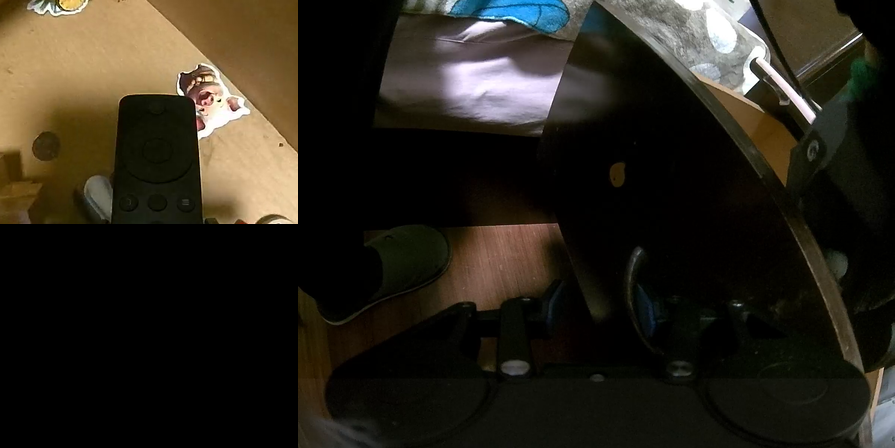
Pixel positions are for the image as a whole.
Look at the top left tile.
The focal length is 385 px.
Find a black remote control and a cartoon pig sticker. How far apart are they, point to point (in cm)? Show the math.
Black remote control: at (157, 189), depth ≈ 13.7 cm
Cartoon pig sticker: at (211, 97), depth ≈ 22.8 cm
Difference in the image plane ≈ 5.4 cm
Depth difference = 22.8 - 13.7 = 9.1 cm
Distance = √(difference in the image plane² + depth difference²) = √(5.4² + 9.1²) = 10.6 cm
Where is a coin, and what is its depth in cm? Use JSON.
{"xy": [45, 146], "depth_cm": 22.6}
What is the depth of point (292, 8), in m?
0.129
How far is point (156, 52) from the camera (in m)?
0.239
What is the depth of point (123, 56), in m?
0.240
